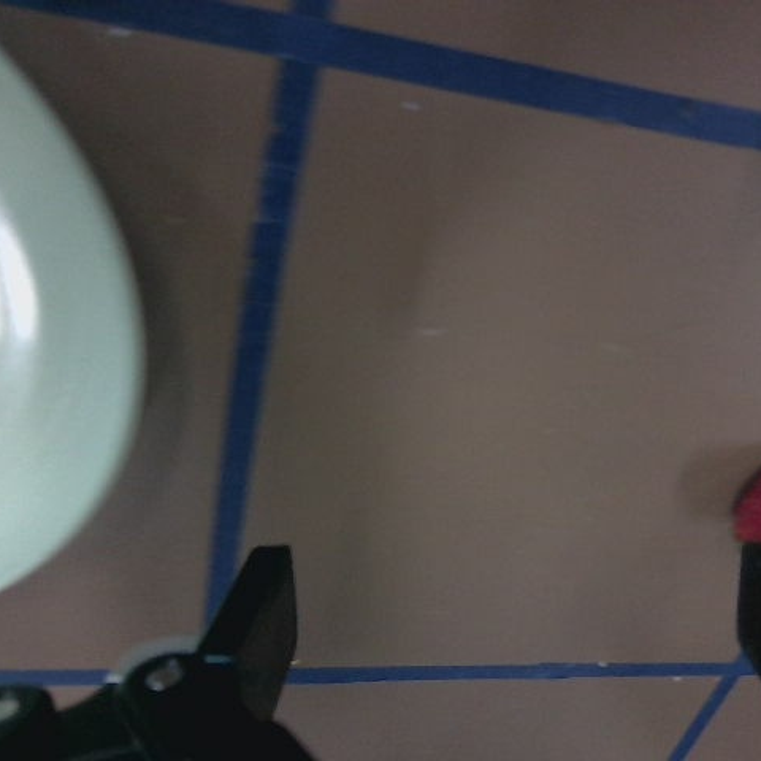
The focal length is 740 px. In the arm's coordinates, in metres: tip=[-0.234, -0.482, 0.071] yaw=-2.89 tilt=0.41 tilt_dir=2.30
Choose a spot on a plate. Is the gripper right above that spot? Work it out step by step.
Plate: at (42, 332)
Spot straight below the gripper: (451, 364)
Offset right in the image ≈ -0.107 m
Offset up in the image ≈ 0.031 m
Image right, in the arm's axes = (cos(yaw), sin(yaw)) = (cos(-2.89), sin(-2.89)) = (-0.969, -0.249)
Image up, in the arm's axes = (-sin(yaw), cos(yaw)) = (0.249, -0.969)
Move = offset right × image right + offset up × image up = -0.107 × (-0.969, -0.249) + 0.031 × (0.249, -0.969) = (0.111, -0.003) m
New position = tip + move = (-0.234, -0.482) + (0.111, -0.003) = (-0.123, -0.485) m
Distance to move = √(0.111² + (-0.003)²) = 0.111 m
Lined up (within 0.02 m)? 0.111 ≥ 0.02, so no
